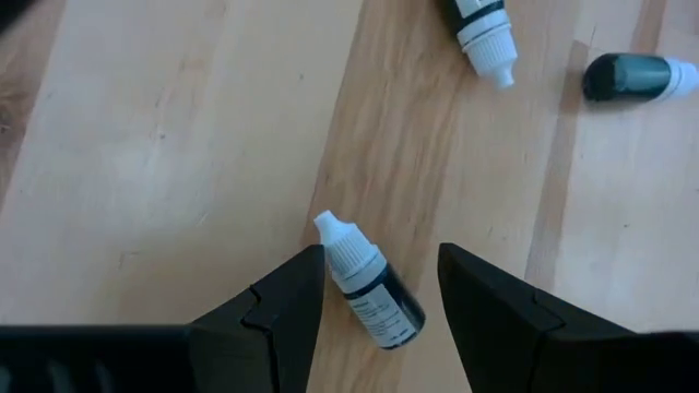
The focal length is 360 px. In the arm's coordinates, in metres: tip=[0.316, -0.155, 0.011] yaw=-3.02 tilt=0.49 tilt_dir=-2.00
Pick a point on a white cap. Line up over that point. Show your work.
White cap: at (351, 250)
Spot straight below the gripper: (384, 261)
Offset right in the picture ~ -0.011 m
Offset up in the picture ~ 0.004 m
Picture right, in the arm's axes = (cos(yaw), sin(yaw)) = (cos(-3.02), sin(-3.02)) = (-0.993, -0.121)
Picture up, in the arm's axes = (-sin(yaw), cos(yaw)) = (0.121, -0.993)
Move = offset right * picture right + offset up * picture up = -0.011 * (-0.993, -0.121) + 0.004 * (0.121, -0.993) = (0.011, -0.003) m
New position = tip + move = (0.316, -0.155) + (0.011, -0.003) = (0.327, -0.158) m
Length of the move = sqrt(0.011**2 + (-0.003)**2) = 0.011 m
Lined up before the move (within 0.02 m)? 0.011 < 0.02, so yes
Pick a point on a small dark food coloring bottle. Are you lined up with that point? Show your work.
Small dark food coloring bottle: at (387, 309)
Spot straight below the gripper: (384, 261)
Offset right in the picture ~ 0.000 m
Offset up in the picture ~ -0.014 m
Picture right, in the arm's axes = (cos(yaw), sin(yaw)) = (cos(-3.02), sin(-3.02)) = (-0.993, -0.121)
Picture up, in the arm's axes = (-sin(yaw), cos(yaw)) = (0.121, -0.993)
Move = offset right * picture right + offset up * picture up = 0.000 * (-0.993, -0.121) + (-0.014) * (0.121, -0.993) = (-0.002, 0.014) m
New position = tip + move = (0.316, -0.155) + (-0.002, 0.014) = (0.314, -0.141) m
Length of the move = sqrt((-0.002)**2 + 0.014**2) = 0.014 m
Lined up (within 0.02 m)? 0.014 < 0.02, so yes
